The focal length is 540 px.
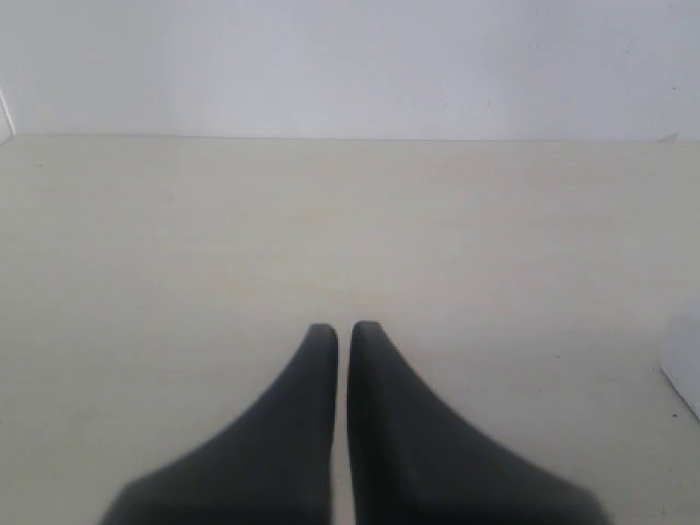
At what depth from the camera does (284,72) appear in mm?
614

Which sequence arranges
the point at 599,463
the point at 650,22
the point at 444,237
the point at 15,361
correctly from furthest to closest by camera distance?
the point at 650,22, the point at 444,237, the point at 15,361, the point at 599,463

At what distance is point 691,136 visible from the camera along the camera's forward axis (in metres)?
0.65

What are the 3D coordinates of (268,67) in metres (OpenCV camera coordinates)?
(-0.090, -0.193, 0.611)

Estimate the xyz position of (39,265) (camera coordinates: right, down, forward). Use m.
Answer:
(-0.247, 0.022, 0.436)

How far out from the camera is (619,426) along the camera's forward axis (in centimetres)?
30.8

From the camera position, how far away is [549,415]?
314 mm

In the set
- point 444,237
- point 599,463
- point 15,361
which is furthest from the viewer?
point 444,237

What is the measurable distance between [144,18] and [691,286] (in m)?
0.57

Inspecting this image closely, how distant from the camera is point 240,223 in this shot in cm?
49.2

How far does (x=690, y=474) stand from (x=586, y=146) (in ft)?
1.42

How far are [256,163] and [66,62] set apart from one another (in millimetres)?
240

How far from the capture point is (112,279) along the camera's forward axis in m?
0.42

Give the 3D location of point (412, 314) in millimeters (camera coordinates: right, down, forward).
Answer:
(47, 55, 387)

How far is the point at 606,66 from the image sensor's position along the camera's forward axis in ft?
1.99

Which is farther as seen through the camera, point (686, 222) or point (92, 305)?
point (686, 222)

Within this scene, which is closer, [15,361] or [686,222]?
[15,361]

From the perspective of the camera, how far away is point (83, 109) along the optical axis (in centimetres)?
63.8

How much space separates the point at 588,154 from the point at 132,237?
49.1cm

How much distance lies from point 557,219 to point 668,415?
219mm

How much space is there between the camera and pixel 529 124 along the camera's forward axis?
2.111ft

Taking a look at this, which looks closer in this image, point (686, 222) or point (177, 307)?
point (177, 307)

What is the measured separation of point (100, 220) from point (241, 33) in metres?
0.25
